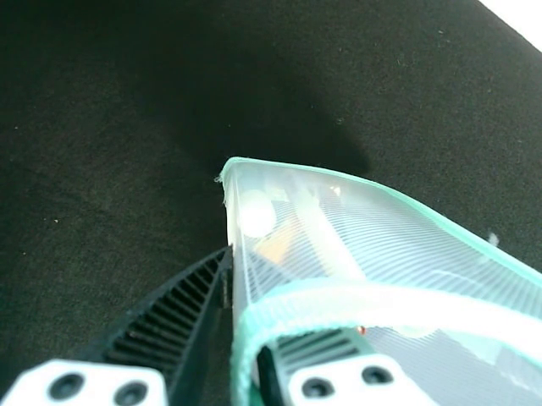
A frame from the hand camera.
Relative to the camera, the spot at (69,108) sits at a depth of 21 cm.
Along the camera's viewing axis, the spot at (124,182) is 22 cm out.
From the viewpoint of this photo, the spot at (108,386) is 7 cm away.
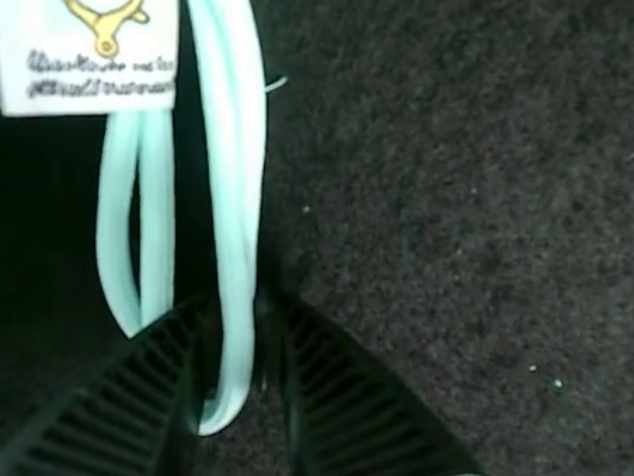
Relative to the camera, the spot at (452,465) sits at a depth of 9 cm.
Along the camera's viewing axis, the spot at (289,354) is 11 cm out.
From the viewpoint of this photo, the spot at (24,24) is 9 cm away.
